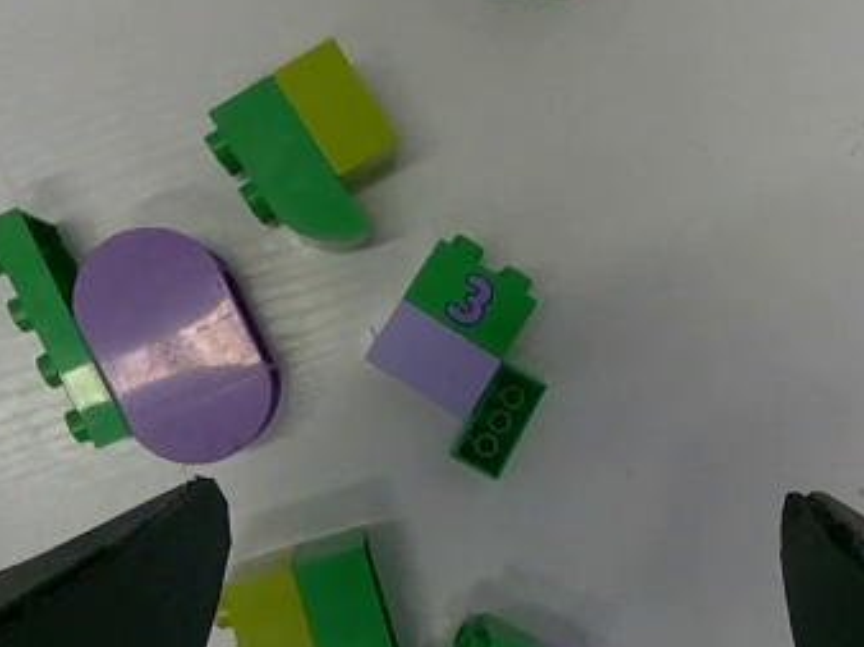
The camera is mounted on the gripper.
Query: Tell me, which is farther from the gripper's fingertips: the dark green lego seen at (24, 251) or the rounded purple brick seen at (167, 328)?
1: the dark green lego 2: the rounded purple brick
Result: 1
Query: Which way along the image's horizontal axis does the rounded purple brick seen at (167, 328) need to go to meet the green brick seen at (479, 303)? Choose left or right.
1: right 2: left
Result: 1
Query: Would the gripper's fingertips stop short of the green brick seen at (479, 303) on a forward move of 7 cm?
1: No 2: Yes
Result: 2
